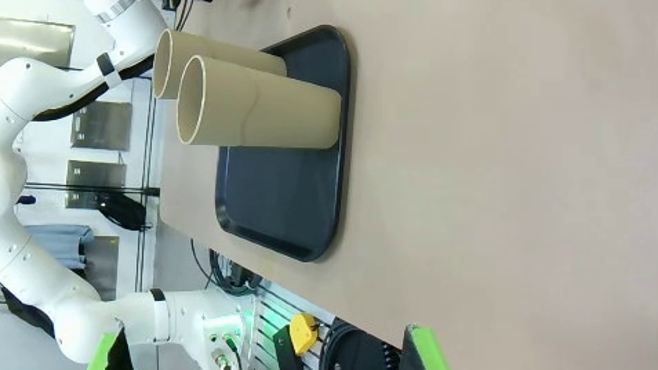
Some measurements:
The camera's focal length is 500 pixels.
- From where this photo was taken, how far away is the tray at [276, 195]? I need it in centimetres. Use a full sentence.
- The distance from the camera to the tray at [276, 195] is 63.8 centimetres.
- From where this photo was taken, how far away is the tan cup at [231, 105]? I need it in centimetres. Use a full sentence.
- The distance from the camera to the tan cup at [231, 105] is 44.4 centimetres.
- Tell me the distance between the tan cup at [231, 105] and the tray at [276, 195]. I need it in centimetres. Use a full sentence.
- The vector from the tan cup at [231, 105] to the tray at [276, 195] has a length of 21.4 centimetres.
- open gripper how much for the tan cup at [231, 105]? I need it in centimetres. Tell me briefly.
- The tan cup at [231, 105] has a width of 7.2 centimetres.
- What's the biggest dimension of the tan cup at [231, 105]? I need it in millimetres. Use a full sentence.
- The longest side of the tan cup at [231, 105] is approximately 168 millimetres.
